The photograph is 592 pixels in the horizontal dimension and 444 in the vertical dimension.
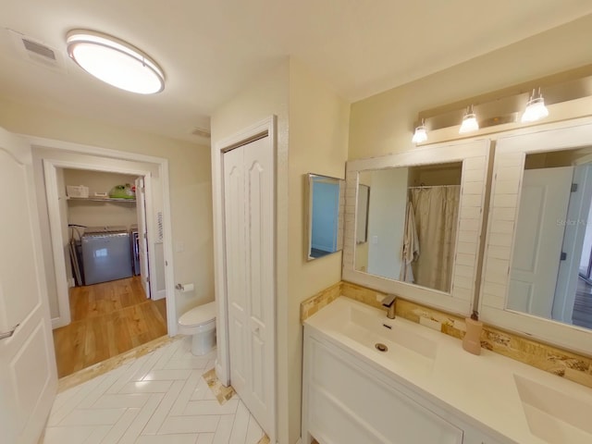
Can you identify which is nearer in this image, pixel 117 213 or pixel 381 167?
pixel 381 167

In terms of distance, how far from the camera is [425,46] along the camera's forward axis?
0.98m

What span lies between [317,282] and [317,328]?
292 millimetres

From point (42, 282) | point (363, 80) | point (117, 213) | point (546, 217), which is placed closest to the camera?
point (546, 217)

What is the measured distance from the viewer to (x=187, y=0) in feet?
2.43

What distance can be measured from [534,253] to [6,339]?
8.85 ft

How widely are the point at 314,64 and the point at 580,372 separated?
1880 millimetres

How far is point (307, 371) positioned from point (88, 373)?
2118 millimetres

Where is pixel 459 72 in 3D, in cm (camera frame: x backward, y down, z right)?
(-110, -82, 89)

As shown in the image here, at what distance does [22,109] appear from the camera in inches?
58.9

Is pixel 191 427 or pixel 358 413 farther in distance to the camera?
pixel 191 427

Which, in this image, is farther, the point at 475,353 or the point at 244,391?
the point at 244,391

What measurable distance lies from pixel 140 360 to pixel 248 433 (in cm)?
139

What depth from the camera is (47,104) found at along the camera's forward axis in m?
1.52

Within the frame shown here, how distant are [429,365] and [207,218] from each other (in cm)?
254

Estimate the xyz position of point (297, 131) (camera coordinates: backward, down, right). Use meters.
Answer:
(-1.11, -0.50, 0.01)

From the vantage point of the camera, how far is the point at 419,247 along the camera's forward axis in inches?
51.3

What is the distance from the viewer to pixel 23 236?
4.34 feet

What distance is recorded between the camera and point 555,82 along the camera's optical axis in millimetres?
889

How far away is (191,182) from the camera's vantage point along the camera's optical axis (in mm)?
2418

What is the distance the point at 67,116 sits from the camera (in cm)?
166

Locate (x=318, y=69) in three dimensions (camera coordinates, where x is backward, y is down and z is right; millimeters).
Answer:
(-1153, -870, 130)

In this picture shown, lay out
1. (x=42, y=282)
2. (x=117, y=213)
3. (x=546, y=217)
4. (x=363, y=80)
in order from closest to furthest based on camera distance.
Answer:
(x=546, y=217), (x=363, y=80), (x=42, y=282), (x=117, y=213)
